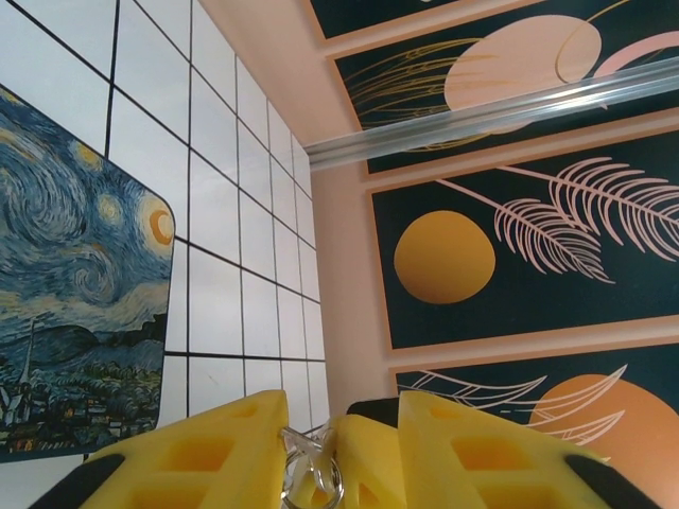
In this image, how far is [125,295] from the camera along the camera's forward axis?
19.6cm

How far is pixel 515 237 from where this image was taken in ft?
2.451

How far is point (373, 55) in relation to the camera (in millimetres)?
645

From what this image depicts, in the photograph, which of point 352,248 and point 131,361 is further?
point 352,248

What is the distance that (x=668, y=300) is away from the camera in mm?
655

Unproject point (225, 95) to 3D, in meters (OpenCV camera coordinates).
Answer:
(-0.136, -0.196, 0.508)

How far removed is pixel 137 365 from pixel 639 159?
0.837m

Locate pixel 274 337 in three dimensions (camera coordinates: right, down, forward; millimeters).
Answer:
(-80, 103, 533)

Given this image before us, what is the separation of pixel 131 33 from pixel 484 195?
626 millimetres

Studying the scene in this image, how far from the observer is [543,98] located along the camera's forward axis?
769mm

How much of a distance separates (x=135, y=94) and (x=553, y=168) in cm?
69.6

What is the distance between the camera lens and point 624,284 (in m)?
0.679

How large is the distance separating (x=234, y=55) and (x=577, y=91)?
1.992 feet

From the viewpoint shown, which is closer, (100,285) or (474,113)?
(100,285)

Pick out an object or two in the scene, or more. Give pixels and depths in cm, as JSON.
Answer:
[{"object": "padlock", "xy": [314, 472], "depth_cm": 10.3}]

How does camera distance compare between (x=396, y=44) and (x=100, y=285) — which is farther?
(x=396, y=44)

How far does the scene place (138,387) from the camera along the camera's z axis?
194mm

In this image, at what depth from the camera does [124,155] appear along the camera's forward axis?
319 mm
